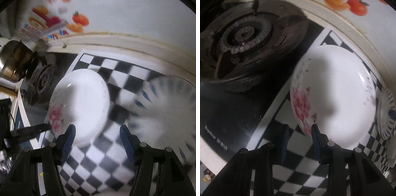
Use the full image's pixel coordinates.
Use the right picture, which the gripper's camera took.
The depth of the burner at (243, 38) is 13 centimetres.
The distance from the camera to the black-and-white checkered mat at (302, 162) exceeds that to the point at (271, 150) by 8 centimetres.
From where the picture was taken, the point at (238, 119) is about 13 centimetres away.
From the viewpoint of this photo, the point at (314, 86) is 16 centimetres away.
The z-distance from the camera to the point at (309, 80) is 16 centimetres.
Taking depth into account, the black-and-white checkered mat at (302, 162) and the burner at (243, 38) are 27 centimetres apart.
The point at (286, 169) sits 14 centimetres from the camera.
